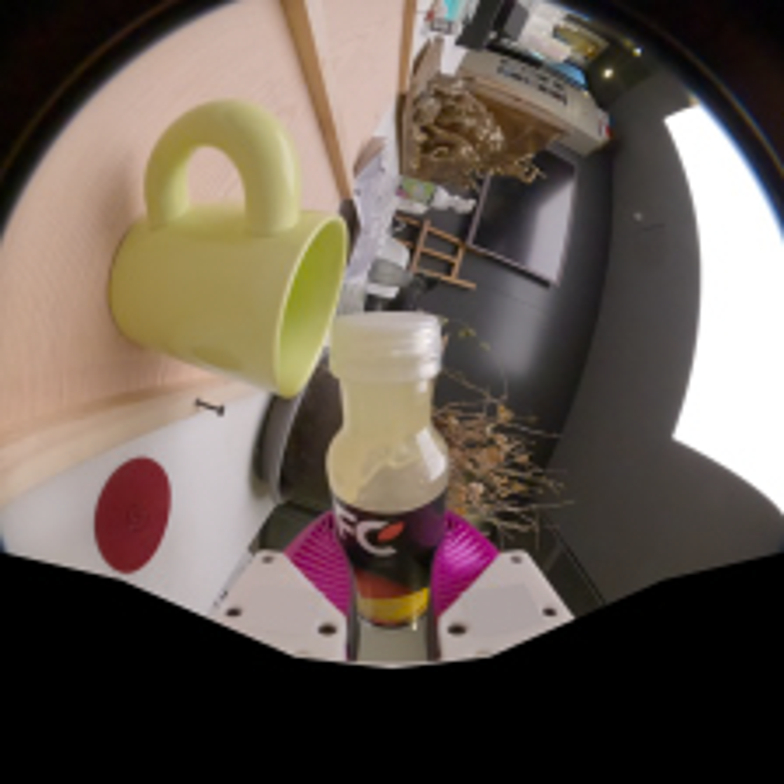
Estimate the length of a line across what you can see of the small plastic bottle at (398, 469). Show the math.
Actual span ≈ 3.8 cm
Opposite edges: (330, 469), (446, 469)
Span in pixels = 446 − 330 = 116 px
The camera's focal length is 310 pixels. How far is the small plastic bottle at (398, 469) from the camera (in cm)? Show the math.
Depth = focal length × actual span ÷ span in pixels = 310 × 3.8 ÷ 116 = 10.2 cm
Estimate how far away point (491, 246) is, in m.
2.28
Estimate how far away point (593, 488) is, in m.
2.01
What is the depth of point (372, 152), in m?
0.35
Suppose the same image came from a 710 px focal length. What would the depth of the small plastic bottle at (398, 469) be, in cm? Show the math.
Depth = focal length × actual span ÷ span in pixels = 710 × 3.8 ÷ 116 = 23.3 cm
